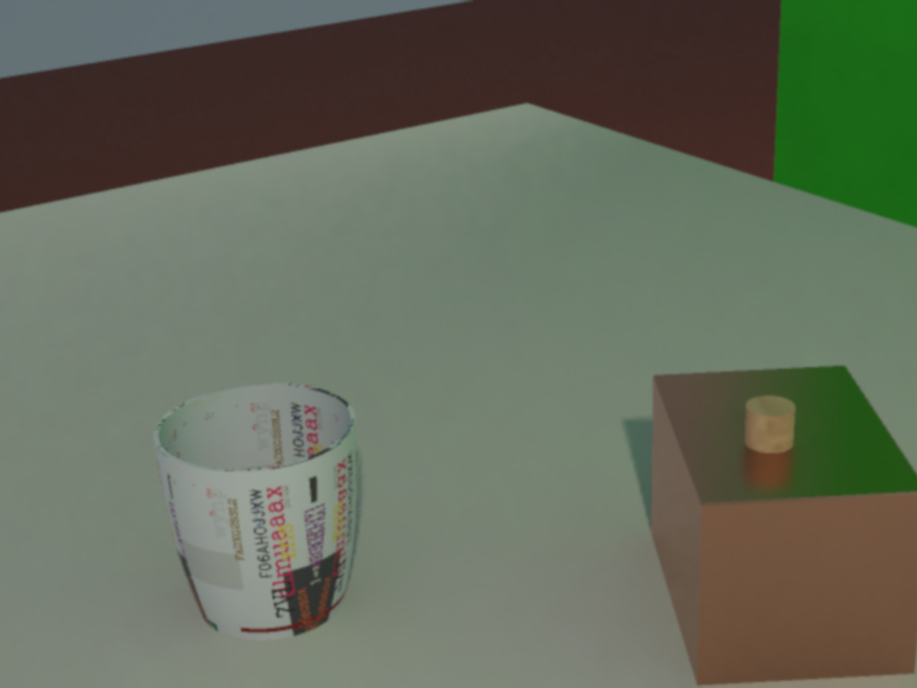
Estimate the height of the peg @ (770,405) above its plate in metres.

0.009

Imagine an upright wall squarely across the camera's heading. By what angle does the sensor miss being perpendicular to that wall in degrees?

67

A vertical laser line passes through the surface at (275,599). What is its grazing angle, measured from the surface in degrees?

11

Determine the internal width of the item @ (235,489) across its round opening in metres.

0.043

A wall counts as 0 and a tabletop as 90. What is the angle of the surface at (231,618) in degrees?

13

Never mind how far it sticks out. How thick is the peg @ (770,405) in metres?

0.010

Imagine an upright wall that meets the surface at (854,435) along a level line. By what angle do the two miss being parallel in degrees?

90

